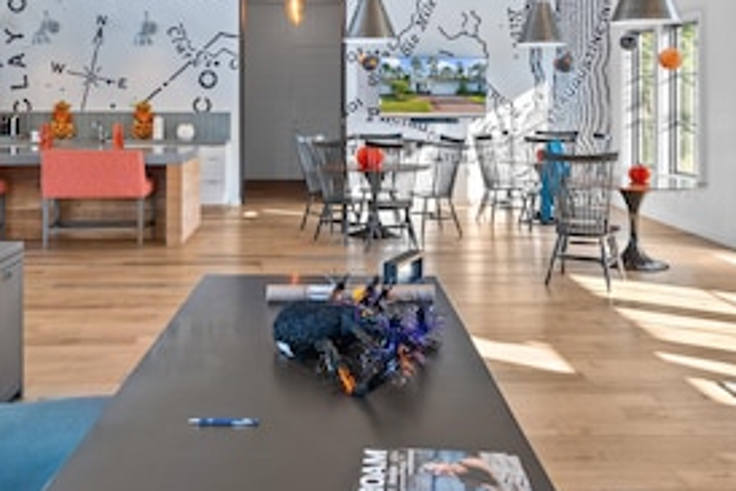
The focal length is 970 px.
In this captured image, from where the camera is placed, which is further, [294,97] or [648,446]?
[294,97]

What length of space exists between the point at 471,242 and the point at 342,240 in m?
1.12

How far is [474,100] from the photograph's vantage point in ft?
36.1

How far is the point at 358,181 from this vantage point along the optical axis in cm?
1094

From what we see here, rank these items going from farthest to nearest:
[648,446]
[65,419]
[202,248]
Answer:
[202,248] > [648,446] > [65,419]

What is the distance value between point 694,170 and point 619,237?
1162 mm

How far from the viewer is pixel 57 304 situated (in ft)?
19.3

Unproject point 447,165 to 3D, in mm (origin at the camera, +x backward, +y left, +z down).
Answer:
(-9463, -759, -800)

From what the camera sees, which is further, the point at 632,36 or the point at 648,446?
the point at 632,36

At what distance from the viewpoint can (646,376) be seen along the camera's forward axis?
455 cm

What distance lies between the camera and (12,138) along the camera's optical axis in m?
10.3

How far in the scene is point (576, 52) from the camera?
11.0 m

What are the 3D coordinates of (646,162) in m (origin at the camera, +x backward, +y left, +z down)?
(-10.25, -2.88, -0.89)

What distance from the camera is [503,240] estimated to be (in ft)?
28.4

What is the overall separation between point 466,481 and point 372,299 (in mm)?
787

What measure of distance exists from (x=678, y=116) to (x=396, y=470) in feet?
28.6

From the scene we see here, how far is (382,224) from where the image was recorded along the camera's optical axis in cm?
921

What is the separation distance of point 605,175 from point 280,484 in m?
5.75

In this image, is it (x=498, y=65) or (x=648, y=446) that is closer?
(x=648, y=446)

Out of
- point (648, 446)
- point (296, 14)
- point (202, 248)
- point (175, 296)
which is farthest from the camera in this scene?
point (296, 14)

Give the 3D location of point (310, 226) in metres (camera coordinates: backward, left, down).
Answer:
(-9.43, 0.57, -0.20)

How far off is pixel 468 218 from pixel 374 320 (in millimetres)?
8220

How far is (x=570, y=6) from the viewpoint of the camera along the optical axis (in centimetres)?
1091
